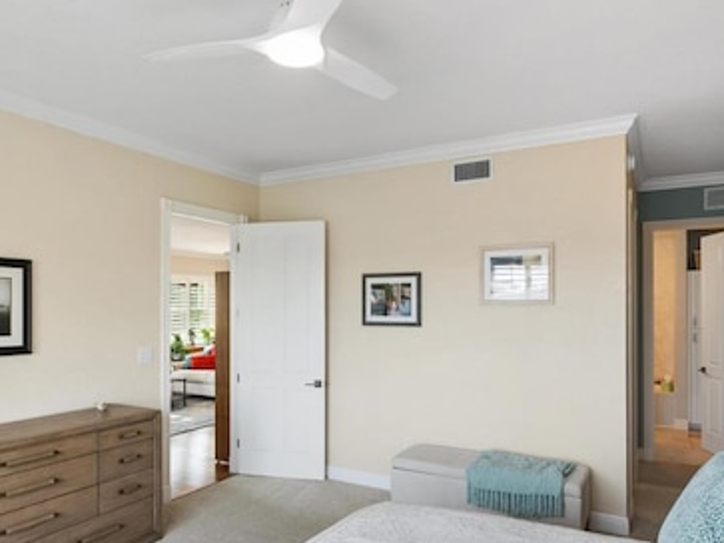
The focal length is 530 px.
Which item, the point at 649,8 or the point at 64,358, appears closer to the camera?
the point at 649,8

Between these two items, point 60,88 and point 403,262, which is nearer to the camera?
point 60,88

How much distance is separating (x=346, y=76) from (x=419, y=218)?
216cm

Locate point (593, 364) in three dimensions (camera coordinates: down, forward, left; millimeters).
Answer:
(642, 3630, -1563)

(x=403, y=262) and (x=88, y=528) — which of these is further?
(x=403, y=262)

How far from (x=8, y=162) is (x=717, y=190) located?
563 cm

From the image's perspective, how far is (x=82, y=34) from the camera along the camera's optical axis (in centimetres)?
250

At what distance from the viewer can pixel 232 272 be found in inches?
188

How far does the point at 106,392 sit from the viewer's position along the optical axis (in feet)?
11.5

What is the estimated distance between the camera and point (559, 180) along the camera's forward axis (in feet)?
12.5

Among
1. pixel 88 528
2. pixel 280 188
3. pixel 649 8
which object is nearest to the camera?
pixel 649 8

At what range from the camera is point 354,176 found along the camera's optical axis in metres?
4.61

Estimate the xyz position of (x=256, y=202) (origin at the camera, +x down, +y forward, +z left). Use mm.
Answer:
(-624, 5044, 1001)

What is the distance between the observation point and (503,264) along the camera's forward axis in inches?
156

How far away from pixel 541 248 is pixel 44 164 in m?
3.29

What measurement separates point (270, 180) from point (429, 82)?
2.31m

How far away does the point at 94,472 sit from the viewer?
114 inches

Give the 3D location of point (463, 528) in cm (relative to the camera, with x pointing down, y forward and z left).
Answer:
(100, 200, -39)

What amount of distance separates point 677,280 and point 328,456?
5101 mm

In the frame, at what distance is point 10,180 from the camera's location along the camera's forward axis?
311 cm

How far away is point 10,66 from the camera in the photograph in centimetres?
280

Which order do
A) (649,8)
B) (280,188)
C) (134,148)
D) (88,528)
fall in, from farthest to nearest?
(280,188) → (134,148) → (88,528) → (649,8)

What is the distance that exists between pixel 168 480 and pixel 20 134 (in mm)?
2533
